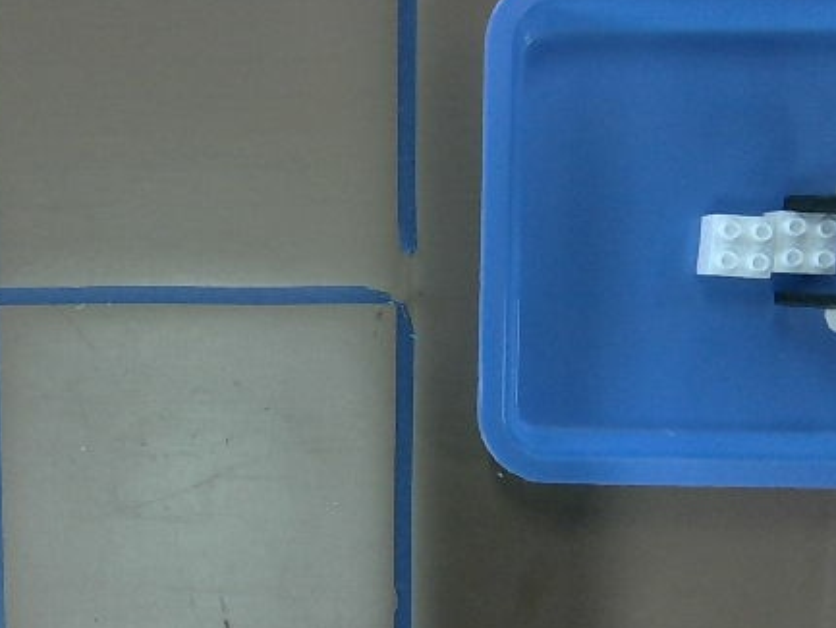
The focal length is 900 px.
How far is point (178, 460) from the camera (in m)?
0.523
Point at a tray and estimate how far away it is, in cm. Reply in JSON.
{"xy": [504, 256], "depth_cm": 47.1}
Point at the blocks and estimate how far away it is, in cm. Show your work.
Location: (769, 248)
Opposite edges: (768, 213), (768, 277)
Span in the image = 277 - 213 = 64 px
Actual span: about 3.3 cm
Depth = focal length * actual span / span in the image = 900 * 3.3 / 64 = 46.4 cm
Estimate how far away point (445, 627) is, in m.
0.521
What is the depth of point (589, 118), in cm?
49.1
